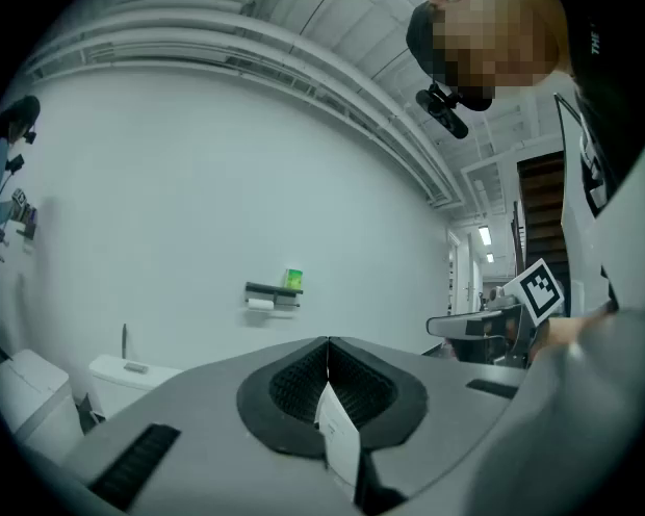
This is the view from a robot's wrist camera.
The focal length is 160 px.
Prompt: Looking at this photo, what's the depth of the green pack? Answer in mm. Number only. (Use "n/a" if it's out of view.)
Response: 849

